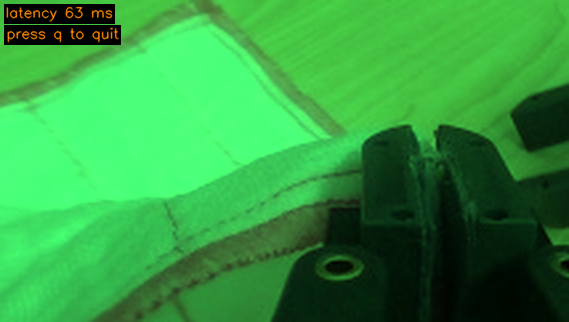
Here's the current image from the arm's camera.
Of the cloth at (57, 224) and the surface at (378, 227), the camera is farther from the cloth at (57, 224).
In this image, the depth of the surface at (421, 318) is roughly 7.8 cm.
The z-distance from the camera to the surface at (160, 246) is 17.3 cm.
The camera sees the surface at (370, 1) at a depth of 28.6 cm.
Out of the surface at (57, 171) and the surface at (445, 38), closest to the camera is the surface at (57, 171).
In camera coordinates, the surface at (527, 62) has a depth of 27.4 cm.
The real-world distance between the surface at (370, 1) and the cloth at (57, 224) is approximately 17.9 cm.
